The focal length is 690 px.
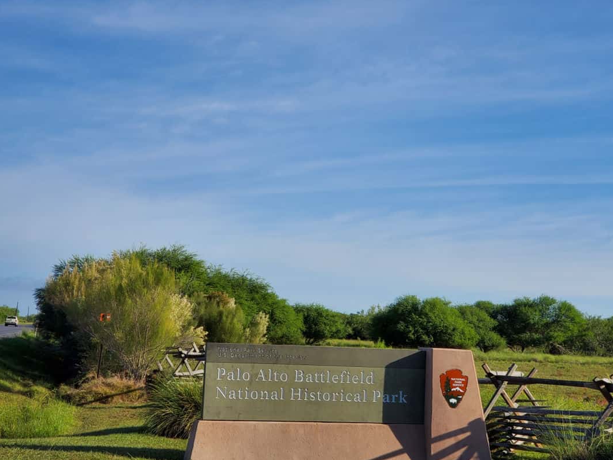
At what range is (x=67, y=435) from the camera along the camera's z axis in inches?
569

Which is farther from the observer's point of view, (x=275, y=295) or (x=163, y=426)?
(x=275, y=295)

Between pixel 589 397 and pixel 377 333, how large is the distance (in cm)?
3898

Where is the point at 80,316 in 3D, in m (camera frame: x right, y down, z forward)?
(-9.38, 3.61, 28.83)

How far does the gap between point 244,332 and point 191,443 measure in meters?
27.8

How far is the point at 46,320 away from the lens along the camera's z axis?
43.9 metres

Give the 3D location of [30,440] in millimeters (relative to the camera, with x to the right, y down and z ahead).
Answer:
(-5065, 3854, 12779)

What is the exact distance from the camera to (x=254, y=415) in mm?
10547

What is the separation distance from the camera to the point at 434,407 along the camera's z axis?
35.2 feet

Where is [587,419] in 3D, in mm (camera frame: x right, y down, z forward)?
(4854, 3265, 11848)

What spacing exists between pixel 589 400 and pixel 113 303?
54.6ft

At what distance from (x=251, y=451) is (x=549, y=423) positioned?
548cm

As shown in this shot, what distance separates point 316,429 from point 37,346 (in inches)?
1360

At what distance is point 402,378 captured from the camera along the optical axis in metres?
11.0

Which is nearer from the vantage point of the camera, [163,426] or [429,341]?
[163,426]

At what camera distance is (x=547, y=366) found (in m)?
43.7

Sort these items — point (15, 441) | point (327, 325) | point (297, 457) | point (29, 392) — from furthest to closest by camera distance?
1. point (327, 325)
2. point (29, 392)
3. point (15, 441)
4. point (297, 457)

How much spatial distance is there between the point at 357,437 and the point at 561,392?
56.5 ft

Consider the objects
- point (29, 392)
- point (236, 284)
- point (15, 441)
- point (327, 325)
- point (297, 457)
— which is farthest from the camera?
point (327, 325)

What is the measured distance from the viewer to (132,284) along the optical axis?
83.2ft

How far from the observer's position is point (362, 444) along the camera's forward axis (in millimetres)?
10524

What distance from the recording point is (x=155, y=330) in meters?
24.9

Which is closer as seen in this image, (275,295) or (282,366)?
(282,366)
